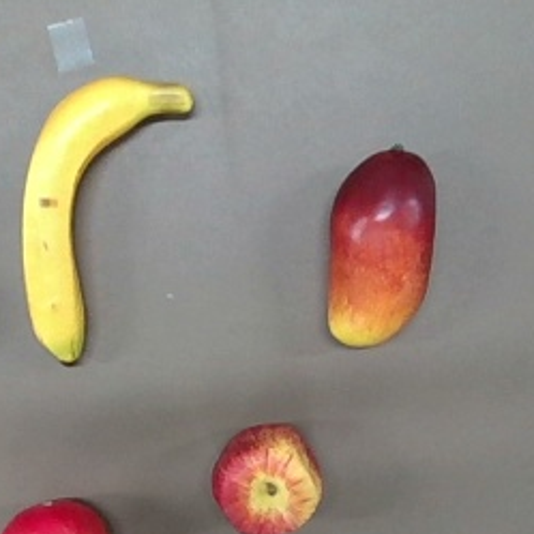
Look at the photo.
Which way, right or left in the camera's view, would the banana at pixel column 99, row 112 move if kicked on the side turned away from the apple at pixel column 267, row 477?
1) left
2) right
-> 2) right
If this shot were printed on clear film and looked at from the back, would the apple at pixel column 267, row 477 appear on the right or left of the banana at pixel column 99, row 112?
1) left
2) right
-> 1) left
